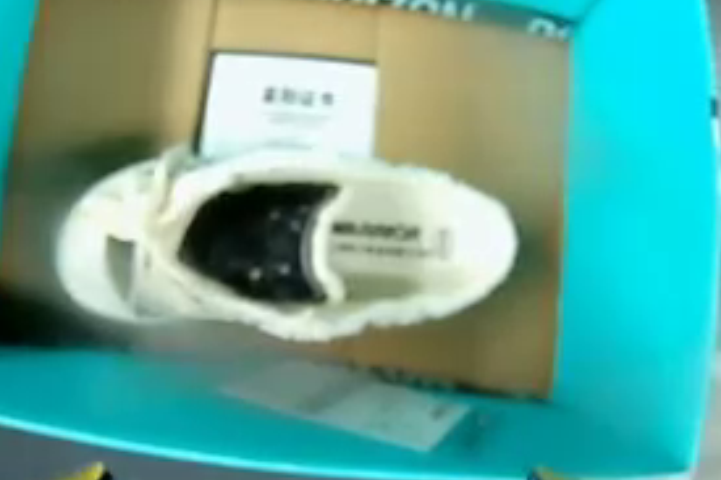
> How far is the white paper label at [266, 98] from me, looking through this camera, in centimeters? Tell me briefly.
The white paper label at [266, 98] lies at roughly 34.0 cm from the camera.
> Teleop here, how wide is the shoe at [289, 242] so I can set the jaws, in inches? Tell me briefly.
The width across the shoe at [289, 242] works out to 3.5 in.
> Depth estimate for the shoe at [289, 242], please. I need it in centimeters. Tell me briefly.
The shoe at [289, 242] appears at a camera distance of 26.0 cm.
